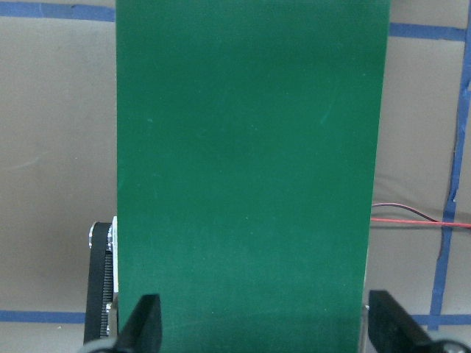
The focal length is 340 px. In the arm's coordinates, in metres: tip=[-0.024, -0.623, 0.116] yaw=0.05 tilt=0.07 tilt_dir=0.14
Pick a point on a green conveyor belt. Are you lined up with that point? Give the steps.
Green conveyor belt: pixel (249, 98)
Where the gripper would land: (251, 264)
Error right in the picture: about 0.000 m
Error up in the picture: about 0.097 m
Picture right, in the arm's axes = (cos(yaw), sin(yaw)) = (cos(0.05), sin(0.05)) = (0.999, 0.050)
Picture up, in the arm's axes = (-sin(yaw), cos(yaw)) = (-0.050, 0.999)
Move = error right * picture right + error up * picture up = 0.000 * (0.999, 0.050) + 0.097 * (-0.050, 0.999) = (-0.005, 0.097) m
New position = tip + move = (-0.024, -0.623) + (-0.005, 0.097) = (-0.029, -0.526) m
Length of the move = sqrt((-0.005)^2 + 0.097^2) = 0.097 m
Lined up (within 0.02 m)? 0.097 >= 0.02, so no
